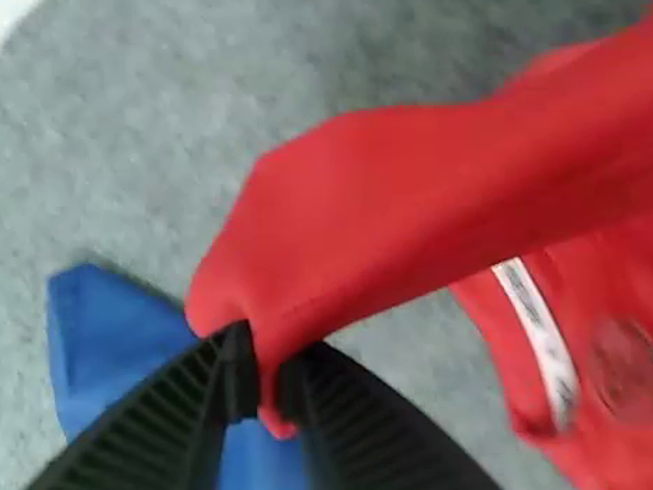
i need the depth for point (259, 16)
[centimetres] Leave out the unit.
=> 26.9
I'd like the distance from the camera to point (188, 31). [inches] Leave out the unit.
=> 11.1
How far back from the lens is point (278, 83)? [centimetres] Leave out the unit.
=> 26.7
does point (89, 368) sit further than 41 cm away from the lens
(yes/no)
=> no
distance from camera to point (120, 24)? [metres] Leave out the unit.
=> 0.296
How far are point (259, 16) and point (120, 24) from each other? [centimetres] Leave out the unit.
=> 7.4
